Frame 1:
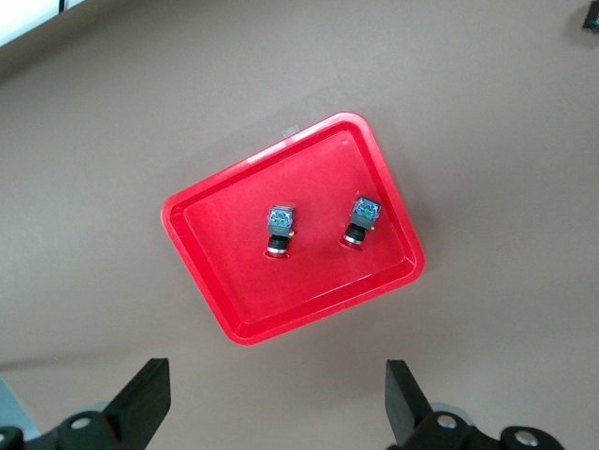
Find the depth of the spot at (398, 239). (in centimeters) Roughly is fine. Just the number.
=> 55
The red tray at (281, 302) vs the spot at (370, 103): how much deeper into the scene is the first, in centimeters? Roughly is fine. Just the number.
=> 8
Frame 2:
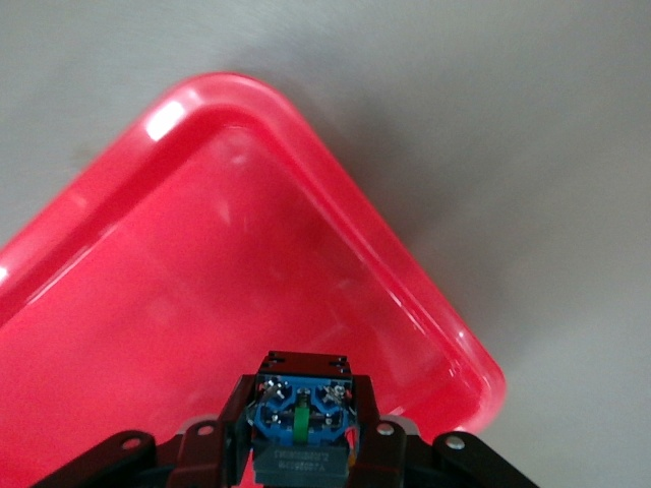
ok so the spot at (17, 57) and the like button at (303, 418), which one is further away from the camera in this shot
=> spot at (17, 57)
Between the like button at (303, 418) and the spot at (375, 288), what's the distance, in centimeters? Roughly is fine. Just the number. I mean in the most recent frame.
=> 12
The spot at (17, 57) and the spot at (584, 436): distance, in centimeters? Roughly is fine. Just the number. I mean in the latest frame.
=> 44
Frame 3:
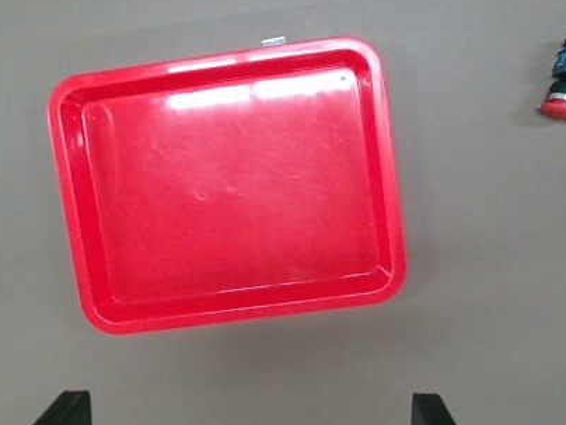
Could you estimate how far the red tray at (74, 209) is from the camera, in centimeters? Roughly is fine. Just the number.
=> 54
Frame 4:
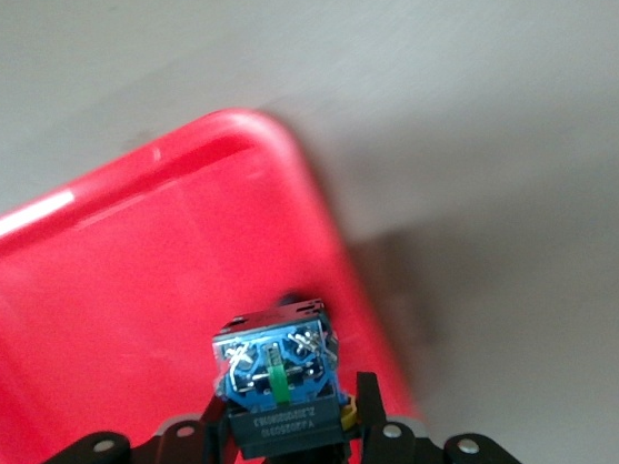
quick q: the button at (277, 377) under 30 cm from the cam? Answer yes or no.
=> yes
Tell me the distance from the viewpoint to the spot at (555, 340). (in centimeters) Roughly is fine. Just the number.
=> 26
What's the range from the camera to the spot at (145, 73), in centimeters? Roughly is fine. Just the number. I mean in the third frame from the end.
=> 18
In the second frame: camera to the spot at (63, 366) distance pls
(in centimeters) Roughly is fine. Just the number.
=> 24
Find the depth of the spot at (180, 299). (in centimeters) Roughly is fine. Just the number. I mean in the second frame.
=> 23
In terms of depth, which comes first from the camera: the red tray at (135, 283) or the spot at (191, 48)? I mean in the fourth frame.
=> spot at (191, 48)
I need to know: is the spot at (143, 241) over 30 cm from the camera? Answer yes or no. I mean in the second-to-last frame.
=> yes
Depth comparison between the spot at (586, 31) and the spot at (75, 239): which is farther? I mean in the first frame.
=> spot at (75, 239)
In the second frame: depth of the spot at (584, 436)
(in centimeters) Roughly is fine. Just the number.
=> 31
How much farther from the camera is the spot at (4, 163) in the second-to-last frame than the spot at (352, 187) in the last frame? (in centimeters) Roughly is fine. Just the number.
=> 31
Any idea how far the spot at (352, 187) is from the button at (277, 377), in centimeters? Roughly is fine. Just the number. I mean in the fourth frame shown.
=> 15
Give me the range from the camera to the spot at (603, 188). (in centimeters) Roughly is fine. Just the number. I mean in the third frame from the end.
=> 23
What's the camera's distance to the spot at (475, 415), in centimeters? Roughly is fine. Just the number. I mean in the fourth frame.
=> 29
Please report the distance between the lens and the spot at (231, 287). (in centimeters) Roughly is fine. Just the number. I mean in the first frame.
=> 59
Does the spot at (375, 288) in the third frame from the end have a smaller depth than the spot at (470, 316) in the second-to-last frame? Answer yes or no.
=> yes
